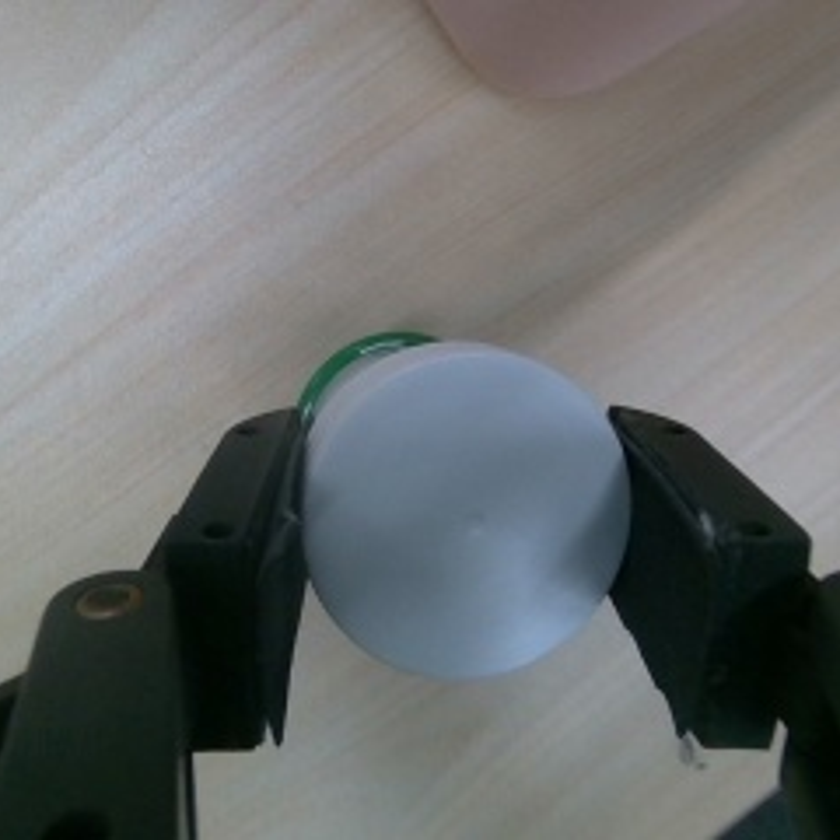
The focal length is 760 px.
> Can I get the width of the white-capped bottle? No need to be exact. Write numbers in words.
Thirty-seven millimetres
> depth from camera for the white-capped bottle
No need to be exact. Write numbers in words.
Eighty millimetres
